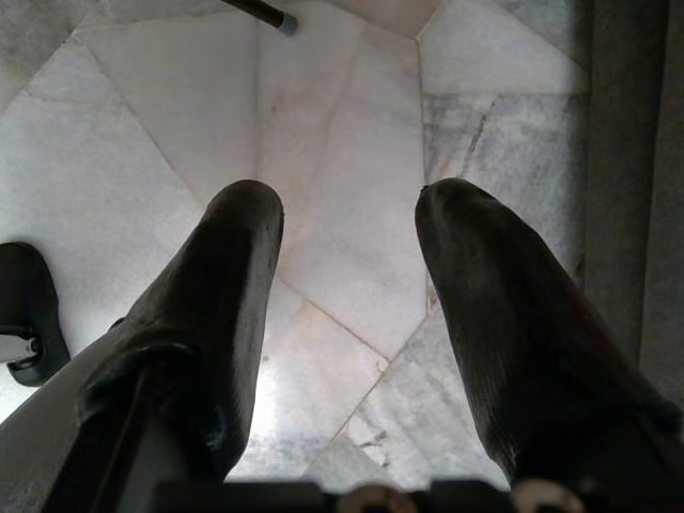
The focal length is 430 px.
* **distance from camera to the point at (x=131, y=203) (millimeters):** 599
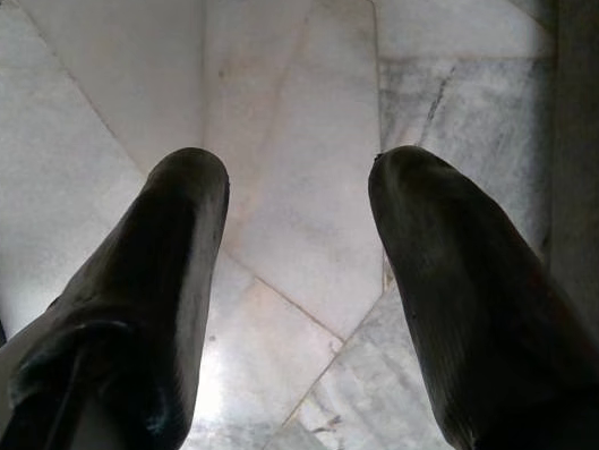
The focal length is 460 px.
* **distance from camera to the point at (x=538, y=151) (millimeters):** 700
